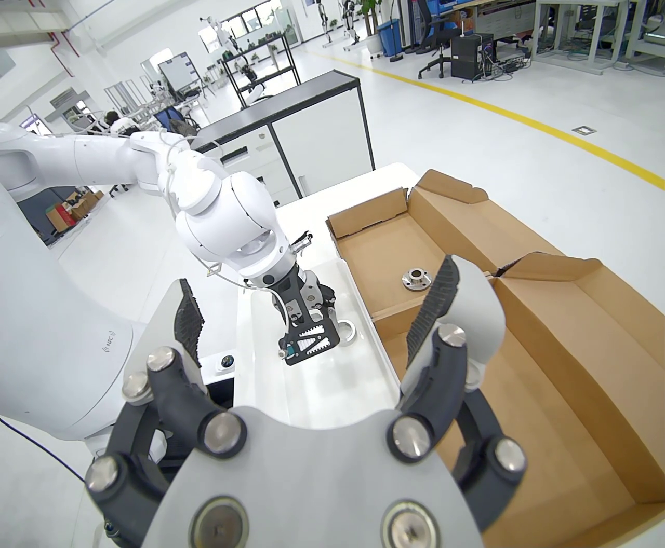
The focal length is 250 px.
How far are pixel x=243, y=257 and the white tray at x=322, y=399 from each other?
(1) 0.3 meters (2) 1.3 meters (3) 0.6 meters (4) 2.7 meters
(1) 0.3 meters
The white tray at x=322, y=399 or pixel x=146, y=77: which one is farther away from the camera?
(1) the white tray at x=322, y=399 (2) pixel x=146, y=77
(2) pixel x=146, y=77
Can you tell if pixel x=230, y=24 is more than 8 meters away from the camera?
(1) Yes (2) No
(2) No
From the camera's point of view, is pixel x=568, y=397 or pixel x=185, y=269 farther away?
(1) pixel x=568, y=397 (2) pixel x=185, y=269
(2) pixel x=185, y=269
Which sits closer to the camera, pixel x=519, y=110 or pixel x=243, y=257, in this frame?
(1) pixel x=243, y=257 (2) pixel x=519, y=110
(1) pixel x=243, y=257
